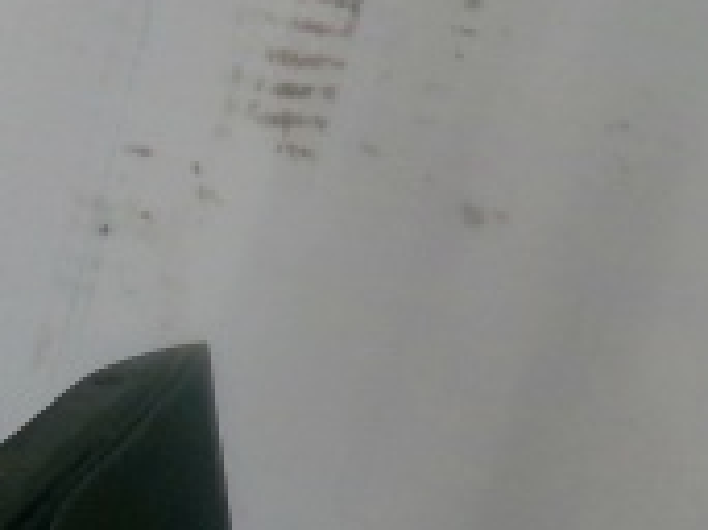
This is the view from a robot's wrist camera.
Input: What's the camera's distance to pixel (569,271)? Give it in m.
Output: roughly 0.307 m
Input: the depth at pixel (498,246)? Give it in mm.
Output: roughly 314 mm
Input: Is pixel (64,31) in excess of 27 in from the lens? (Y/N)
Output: N
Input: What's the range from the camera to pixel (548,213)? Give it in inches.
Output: roughly 12.2 in
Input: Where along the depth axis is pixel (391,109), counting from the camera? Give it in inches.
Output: roughly 12.9 in
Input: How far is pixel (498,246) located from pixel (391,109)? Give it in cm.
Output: roughly 6.3 cm
